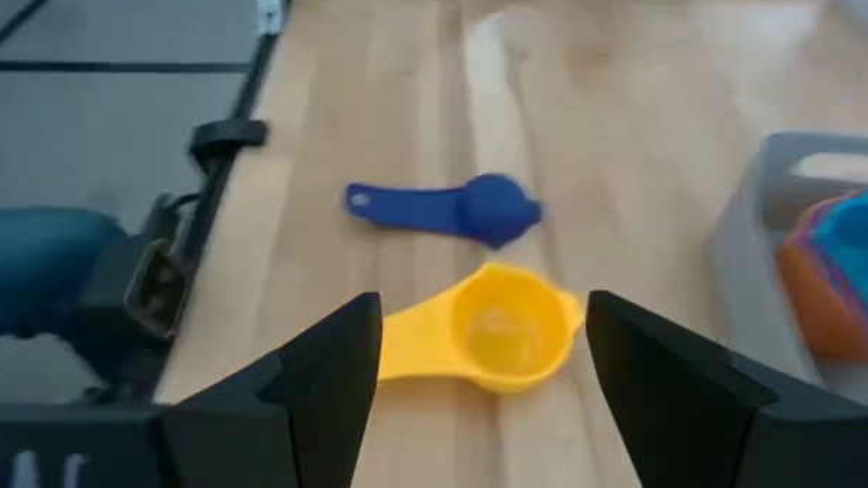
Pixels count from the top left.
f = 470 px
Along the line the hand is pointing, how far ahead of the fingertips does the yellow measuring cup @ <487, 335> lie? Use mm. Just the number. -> 133
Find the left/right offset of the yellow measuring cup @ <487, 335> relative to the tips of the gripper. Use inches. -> 0.7 to the right
